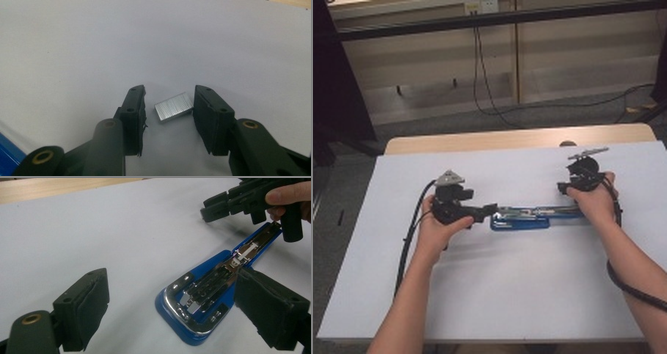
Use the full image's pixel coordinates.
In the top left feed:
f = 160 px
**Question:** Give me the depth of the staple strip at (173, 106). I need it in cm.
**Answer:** approx. 10.5 cm

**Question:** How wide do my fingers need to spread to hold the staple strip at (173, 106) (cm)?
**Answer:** approx. 1.3 cm

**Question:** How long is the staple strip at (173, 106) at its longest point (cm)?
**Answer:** approx. 2.4 cm

